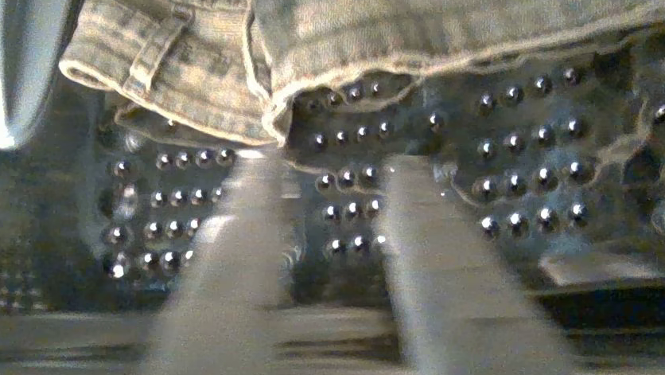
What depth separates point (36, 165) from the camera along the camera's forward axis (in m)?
0.247

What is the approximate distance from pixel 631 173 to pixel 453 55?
78 mm

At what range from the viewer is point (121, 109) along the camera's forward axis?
25.6 cm

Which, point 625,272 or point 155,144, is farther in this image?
point 155,144

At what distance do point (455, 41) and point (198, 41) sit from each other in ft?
0.458

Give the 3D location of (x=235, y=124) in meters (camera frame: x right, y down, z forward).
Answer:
(-0.045, -0.029, 0.235)

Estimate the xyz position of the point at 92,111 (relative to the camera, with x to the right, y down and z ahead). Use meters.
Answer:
(-0.123, -0.039, 0.256)

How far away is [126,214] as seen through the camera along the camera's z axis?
246mm

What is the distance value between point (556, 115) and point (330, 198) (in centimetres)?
9.7

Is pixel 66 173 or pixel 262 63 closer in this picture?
pixel 262 63

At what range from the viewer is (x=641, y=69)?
18.3 cm

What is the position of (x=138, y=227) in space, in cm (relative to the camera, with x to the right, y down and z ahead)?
(-9.5, 1.9, 24.4)

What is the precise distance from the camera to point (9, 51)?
0.796 ft

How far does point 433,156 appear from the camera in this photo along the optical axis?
220 millimetres

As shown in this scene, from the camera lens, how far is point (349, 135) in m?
0.239

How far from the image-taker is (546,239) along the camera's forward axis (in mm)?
191

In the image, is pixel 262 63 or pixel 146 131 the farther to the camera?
pixel 146 131

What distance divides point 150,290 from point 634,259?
195 mm

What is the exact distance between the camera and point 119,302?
0.235 meters

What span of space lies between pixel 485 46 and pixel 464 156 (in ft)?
0.218

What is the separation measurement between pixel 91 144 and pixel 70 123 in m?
0.017
